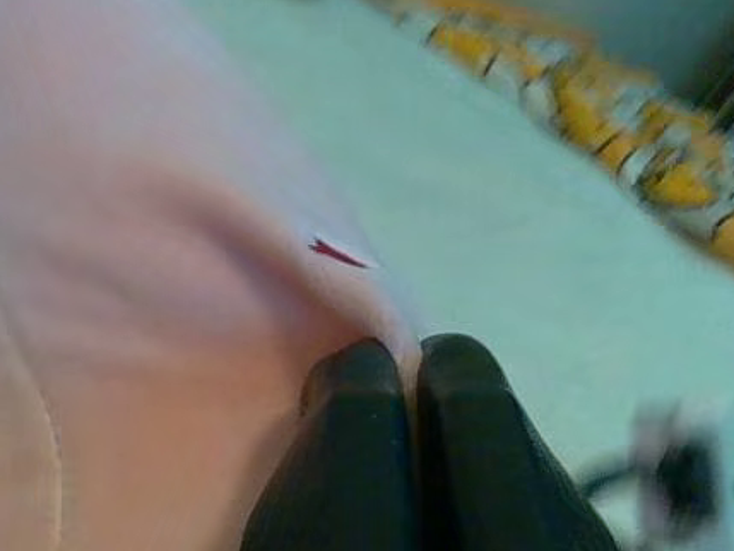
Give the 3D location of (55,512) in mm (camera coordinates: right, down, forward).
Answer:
(-45, 34, 97)

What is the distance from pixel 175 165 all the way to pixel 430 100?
2.546 ft

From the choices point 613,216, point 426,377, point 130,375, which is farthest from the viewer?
point 613,216

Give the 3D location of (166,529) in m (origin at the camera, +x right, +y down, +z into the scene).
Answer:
(-0.027, 0.034, 0.091)

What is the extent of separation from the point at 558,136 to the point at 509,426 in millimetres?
926

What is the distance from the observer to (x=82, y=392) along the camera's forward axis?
111 mm

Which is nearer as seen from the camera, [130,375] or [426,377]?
[426,377]

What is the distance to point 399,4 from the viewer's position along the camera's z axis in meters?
1.10

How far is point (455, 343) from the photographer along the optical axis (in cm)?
9.3

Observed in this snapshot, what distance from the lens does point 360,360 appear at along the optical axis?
0.287ft

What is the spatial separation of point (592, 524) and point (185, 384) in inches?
2.62

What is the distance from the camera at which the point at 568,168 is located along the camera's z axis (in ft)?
2.89

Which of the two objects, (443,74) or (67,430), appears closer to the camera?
(67,430)

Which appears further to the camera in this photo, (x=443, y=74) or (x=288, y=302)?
(x=443, y=74)

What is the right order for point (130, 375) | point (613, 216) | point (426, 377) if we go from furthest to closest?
point (613, 216) > point (130, 375) > point (426, 377)

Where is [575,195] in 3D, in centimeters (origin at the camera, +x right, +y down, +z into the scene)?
(24.5, -9.3, 83.8)

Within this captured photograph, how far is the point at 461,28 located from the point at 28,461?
1.12m

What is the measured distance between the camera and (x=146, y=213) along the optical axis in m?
0.13

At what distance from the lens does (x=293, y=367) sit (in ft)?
0.35

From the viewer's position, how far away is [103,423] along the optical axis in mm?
107

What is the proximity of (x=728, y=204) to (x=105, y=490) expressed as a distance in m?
1.01

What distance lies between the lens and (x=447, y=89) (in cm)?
91.2
